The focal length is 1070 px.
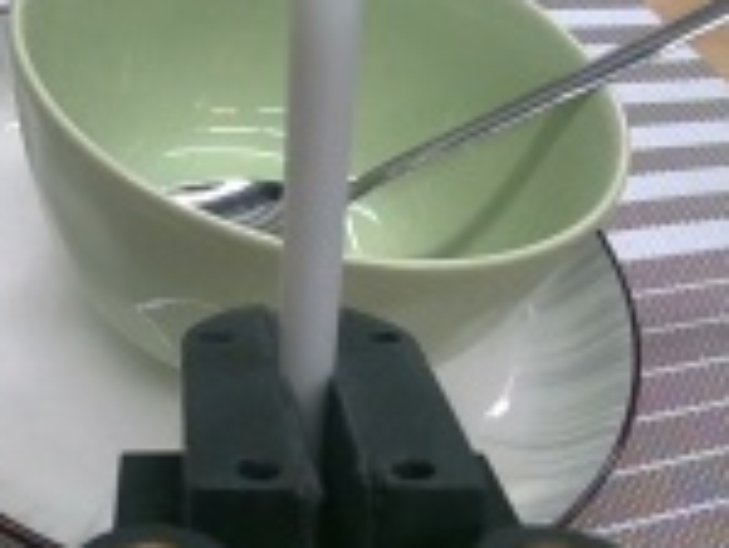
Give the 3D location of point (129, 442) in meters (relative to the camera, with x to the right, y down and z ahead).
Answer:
(-0.048, 0.034, 0.210)

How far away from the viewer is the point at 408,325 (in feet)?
0.610

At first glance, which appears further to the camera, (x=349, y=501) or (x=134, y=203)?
(x=134, y=203)

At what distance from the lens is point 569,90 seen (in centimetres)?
22.9

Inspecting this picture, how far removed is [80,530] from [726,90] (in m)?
0.297

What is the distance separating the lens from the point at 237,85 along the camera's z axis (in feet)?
0.849

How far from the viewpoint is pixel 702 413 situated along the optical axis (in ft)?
0.911

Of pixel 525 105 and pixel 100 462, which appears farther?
pixel 525 105

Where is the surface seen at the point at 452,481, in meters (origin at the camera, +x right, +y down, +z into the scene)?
(0.006, 0.015, 0.080)

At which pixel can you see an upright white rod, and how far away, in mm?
[325,66], 87 mm

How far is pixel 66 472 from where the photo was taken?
201 mm

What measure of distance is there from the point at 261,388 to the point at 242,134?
0.174 meters

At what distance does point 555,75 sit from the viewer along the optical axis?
24.0cm

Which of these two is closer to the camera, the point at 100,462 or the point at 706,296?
the point at 100,462

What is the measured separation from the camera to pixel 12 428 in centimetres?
20.4

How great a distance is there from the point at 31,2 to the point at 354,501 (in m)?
0.150

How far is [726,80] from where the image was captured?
407 mm

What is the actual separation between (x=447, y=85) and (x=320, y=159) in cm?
17.0
